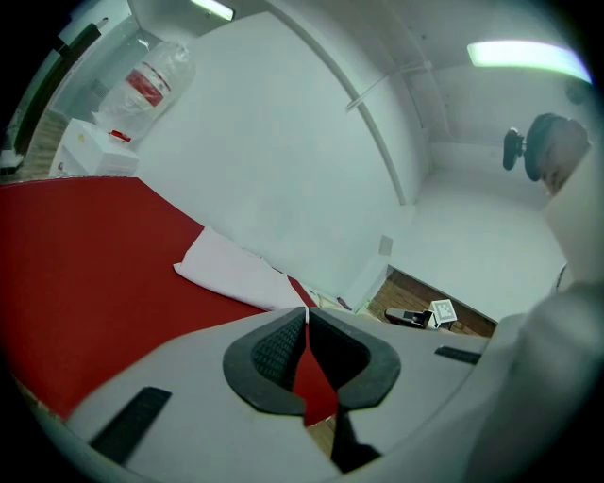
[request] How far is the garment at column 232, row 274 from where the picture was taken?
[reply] about 44.0 cm
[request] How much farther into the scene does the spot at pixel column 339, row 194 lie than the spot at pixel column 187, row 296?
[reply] about 75.4 cm
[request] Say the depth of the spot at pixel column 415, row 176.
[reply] about 138.7 cm
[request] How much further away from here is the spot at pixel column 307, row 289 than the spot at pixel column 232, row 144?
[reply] about 42.0 cm
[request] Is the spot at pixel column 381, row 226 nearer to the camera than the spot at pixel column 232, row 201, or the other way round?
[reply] the spot at pixel column 232, row 201
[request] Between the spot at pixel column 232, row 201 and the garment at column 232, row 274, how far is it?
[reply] about 41.4 cm
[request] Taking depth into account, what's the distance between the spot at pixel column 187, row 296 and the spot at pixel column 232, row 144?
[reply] about 69.8 cm
